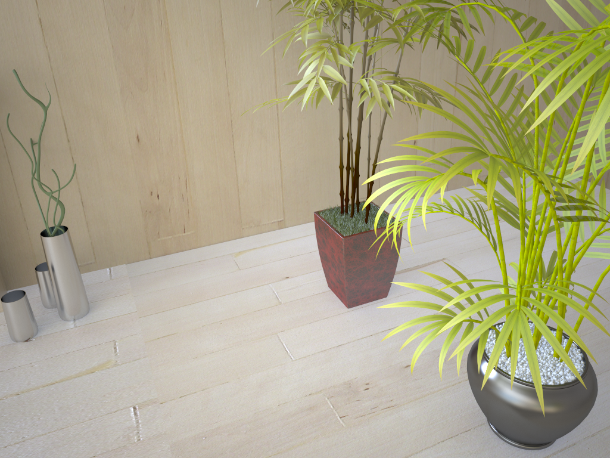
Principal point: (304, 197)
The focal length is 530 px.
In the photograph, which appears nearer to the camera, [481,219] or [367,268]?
[367,268]

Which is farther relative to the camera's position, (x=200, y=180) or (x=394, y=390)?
(x=200, y=180)

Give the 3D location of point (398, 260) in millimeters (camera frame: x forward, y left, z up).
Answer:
(1879, -334, -226)

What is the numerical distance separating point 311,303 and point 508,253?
30.0 inches

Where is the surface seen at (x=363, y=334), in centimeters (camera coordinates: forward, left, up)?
(151, -17, -39)

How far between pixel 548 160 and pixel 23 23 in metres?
1.47

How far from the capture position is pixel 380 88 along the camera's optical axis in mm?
2111

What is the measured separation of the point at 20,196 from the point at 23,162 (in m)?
0.12

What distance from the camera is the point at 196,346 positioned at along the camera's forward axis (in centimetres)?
149

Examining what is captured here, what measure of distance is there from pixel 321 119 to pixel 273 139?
0.21 m

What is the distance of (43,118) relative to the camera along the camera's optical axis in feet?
4.92

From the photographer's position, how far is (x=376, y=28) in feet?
4.83

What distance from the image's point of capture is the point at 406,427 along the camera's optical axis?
1.20 meters

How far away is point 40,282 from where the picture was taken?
5.43 feet

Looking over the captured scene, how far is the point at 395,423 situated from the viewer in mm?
1210

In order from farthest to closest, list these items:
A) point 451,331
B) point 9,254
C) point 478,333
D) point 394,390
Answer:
1. point 9,254
2. point 394,390
3. point 451,331
4. point 478,333

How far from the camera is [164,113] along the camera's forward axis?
1803 millimetres

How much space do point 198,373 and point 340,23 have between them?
1.00 m

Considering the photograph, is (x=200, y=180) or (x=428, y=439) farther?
(x=200, y=180)

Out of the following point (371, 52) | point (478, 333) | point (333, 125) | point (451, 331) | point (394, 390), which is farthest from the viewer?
point (333, 125)

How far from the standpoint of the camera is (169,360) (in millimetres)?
1440

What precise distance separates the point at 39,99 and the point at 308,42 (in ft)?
3.02

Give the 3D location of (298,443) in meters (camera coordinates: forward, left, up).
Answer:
(1.17, 0.01, -0.55)
